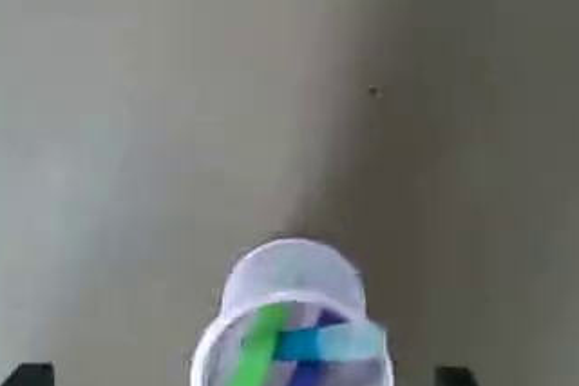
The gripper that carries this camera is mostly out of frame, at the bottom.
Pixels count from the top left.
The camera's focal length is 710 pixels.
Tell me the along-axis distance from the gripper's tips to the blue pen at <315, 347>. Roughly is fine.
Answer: About 0.16 meters
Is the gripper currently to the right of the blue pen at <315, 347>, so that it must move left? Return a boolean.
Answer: False
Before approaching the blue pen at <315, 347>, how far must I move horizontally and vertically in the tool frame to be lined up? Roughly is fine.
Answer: 0.02 meters to the right / 0.06 meters down
